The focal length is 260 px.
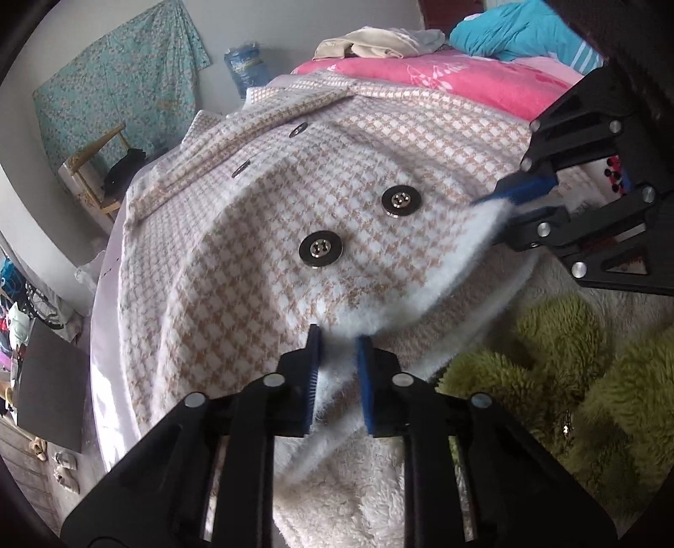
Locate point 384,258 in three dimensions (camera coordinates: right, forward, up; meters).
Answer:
(0.026, 0.142, 0.006)

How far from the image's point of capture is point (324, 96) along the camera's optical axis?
1.056ft

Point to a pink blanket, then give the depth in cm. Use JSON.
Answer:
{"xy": [455, 80], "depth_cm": 31.0}

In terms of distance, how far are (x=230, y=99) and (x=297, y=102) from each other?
1.74 meters

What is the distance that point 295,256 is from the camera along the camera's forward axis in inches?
6.24

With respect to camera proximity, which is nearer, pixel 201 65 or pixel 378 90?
pixel 378 90

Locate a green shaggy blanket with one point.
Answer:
(581, 371)

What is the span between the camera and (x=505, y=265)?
0.12 m

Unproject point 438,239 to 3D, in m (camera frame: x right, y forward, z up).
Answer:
(0.057, 0.140, 0.017)

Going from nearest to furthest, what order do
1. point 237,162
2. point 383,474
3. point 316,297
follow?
point 383,474 → point 316,297 → point 237,162

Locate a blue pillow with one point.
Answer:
[518,33]

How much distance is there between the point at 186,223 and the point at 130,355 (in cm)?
15.0

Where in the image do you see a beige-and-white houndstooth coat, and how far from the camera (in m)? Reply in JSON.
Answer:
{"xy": [261, 219], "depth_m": 0.181}

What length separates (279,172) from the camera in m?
0.20

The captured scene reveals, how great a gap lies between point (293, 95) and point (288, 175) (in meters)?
0.26

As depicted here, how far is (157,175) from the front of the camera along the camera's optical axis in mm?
301

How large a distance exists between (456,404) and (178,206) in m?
0.34

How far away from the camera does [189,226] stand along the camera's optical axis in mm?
233

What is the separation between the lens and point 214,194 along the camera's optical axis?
25.3 centimetres

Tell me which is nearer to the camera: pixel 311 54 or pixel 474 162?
pixel 474 162

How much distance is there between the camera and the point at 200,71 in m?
1.24
